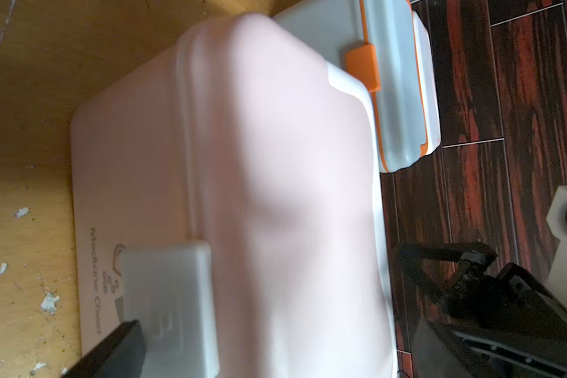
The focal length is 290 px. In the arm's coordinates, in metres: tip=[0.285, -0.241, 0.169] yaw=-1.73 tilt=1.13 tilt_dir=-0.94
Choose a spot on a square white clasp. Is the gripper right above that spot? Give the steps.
Square white clasp: pixel (170, 313)
Spot straight below the gripper: (274, 336)
Error right in the picture ≈ -0.017 m
Error up in the picture ≈ 0.005 m
Picture right, in the arm's axes = (cos(yaw), sin(yaw)) = (cos(-1.73), sin(-1.73)) = (-0.159, -0.987)
Picture up, in the arm's axes = (-sin(yaw), cos(yaw)) = (0.987, -0.159)
Move = error right * picture right + error up * picture up = -0.017 * (-0.159, -0.987) + 0.005 * (0.987, -0.159) = (0.008, 0.016) m
New position = tip + move = (0.285, -0.241) + (0.008, 0.016) = (0.293, -0.225) m
Distance to move = sqrt(0.008^2 + 0.016^2) = 0.018 m
Lined up (within 0.02 m)? 0.018 < 0.02, so yes
